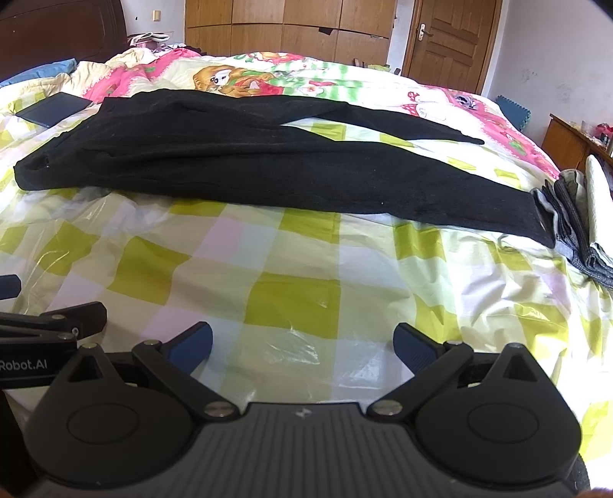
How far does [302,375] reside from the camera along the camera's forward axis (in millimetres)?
145

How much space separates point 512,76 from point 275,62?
2.406m

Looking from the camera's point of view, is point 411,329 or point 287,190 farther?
point 287,190

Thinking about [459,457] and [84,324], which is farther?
[84,324]

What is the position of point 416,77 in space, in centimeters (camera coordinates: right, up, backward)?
(113.1, 176.4, -226.8)

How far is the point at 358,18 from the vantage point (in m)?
1.579

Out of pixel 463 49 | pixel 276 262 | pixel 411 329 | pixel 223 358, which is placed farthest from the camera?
pixel 463 49

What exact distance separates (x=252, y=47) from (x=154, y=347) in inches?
97.02

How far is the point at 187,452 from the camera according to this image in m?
0.040

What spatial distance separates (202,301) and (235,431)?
14.0 centimetres

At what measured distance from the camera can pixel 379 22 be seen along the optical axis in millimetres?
1579

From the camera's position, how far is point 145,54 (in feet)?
3.124

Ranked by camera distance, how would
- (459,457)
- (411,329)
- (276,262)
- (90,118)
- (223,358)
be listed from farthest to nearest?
(90,118) → (276,262) → (223,358) → (411,329) → (459,457)

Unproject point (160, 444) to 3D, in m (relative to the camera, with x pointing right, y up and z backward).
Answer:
(-0.027, -0.036, -0.040)

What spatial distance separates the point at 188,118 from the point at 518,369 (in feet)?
1.567

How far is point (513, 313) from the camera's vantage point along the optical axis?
0.189 meters

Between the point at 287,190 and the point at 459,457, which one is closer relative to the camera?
the point at 459,457

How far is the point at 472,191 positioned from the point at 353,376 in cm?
32.5

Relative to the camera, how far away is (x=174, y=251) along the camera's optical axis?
0.693ft

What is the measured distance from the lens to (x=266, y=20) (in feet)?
5.401

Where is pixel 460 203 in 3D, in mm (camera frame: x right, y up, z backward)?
(198, 65, -314)

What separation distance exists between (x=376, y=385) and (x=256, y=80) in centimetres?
74.7

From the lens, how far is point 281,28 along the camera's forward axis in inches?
66.67
